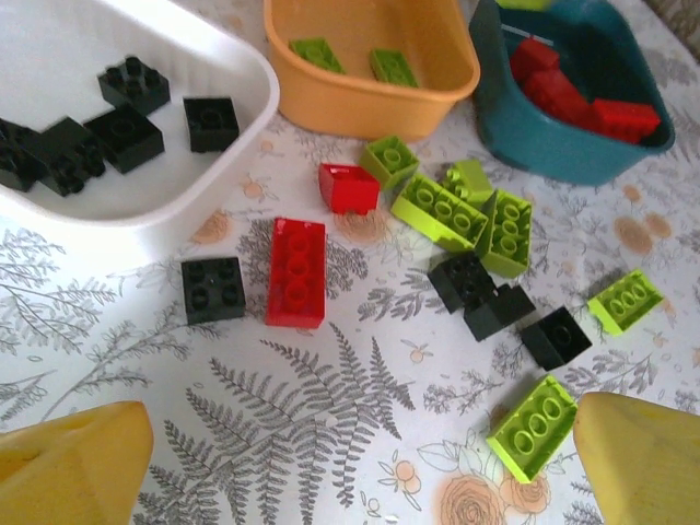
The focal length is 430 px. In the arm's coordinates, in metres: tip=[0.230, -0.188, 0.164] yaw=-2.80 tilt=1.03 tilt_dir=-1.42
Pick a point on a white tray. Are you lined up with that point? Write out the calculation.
White tray: at (45, 86)
Going straight down, the gripper lands at: (275, 477)
Error right in the picture: about -0.176 m
Error up in the picture: about 0.230 m
Picture right, in the arm's axes = (cos(yaw), sin(yaw)) = (cos(-2.80), sin(-2.80)) = (-0.942, -0.335)
Picture up, in the arm's axes = (-sin(yaw), cos(yaw)) = (0.335, -0.942)
Move = error right * picture right + error up * picture up = -0.176 * (-0.942, -0.335) + 0.230 * (0.335, -0.942) = (0.243, -0.158) m
New position = tip + move = (0.230, -0.188) + (0.243, -0.158) = (0.473, -0.346) m
Distance to move = sqrt(0.243^2 + (-0.158)^2) = 0.290 m
Lined up (within 0.02 m)? 0.290 >= 0.02, so no
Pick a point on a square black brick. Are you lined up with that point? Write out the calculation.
Square black brick: at (212, 125)
Going straight down, the gripper lands at: (275, 477)
Error right in the picture: about -0.063 m
Error up in the picture: about 0.203 m
Picture right, in the arm's axes = (cos(yaw), sin(yaw)) = (cos(-2.80), sin(-2.80)) = (-0.942, -0.335)
Picture up, in the arm's axes = (-sin(yaw), cos(yaw)) = (0.335, -0.942)
Move = error right * picture right + error up * picture up = -0.063 * (-0.942, -0.335) + 0.203 * (0.335, -0.942) = (0.127, -0.170) m
New position = tip + move = (0.230, -0.188) + (0.127, -0.170) = (0.357, -0.358) m
Distance to move = sqrt(0.127^2 + (-0.170)^2) = 0.212 m
Lined up (within 0.02 m)? 0.212 >= 0.02, so no
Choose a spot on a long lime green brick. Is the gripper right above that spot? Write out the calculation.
Long lime green brick: at (528, 436)
Going straight down, the gripper lands at: (275, 477)
Error right in the picture: about 0.145 m
Error up in the picture: about 0.022 m
Picture right, in the arm's axes = (cos(yaw), sin(yaw)) = (cos(-2.80), sin(-2.80)) = (-0.942, -0.335)
Picture up, in the arm's axes = (-sin(yaw), cos(yaw)) = (0.335, -0.942)
Move = error right * picture right + error up * picture up = 0.145 * (-0.942, -0.335) + 0.022 * (0.335, -0.942) = (-0.129, -0.069) m
New position = tip + move = (0.230, -0.188) + (-0.129, -0.069) = (0.101, -0.257) m
Distance to move = sqrt((-0.129)^2 + (-0.069)^2) = 0.146 m
Lined up (within 0.02 m)? 0.146 >= 0.02, so no
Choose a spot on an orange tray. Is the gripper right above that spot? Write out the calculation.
Orange tray: at (351, 104)
Going straight down, the gripper lands at: (275, 477)
Error right in the picture: about 0.027 m
Error up in the picture: about 0.230 m
Picture right, in the arm's axes = (cos(yaw), sin(yaw)) = (cos(-2.80), sin(-2.80)) = (-0.942, -0.335)
Picture up, in the arm's axes = (-sin(yaw), cos(yaw)) = (0.335, -0.942)
Move = error right * picture right + error up * picture up = 0.027 * (-0.942, -0.335) + 0.230 * (0.335, -0.942) = (0.052, -0.226) m
New position = tip + move = (0.230, -0.188) + (0.052, -0.226) = (0.282, -0.414) m
Distance to move = sqrt(0.052^2 + (-0.226)^2) = 0.232 m
Lined up (within 0.02 m)? 0.232 >= 0.02, so no
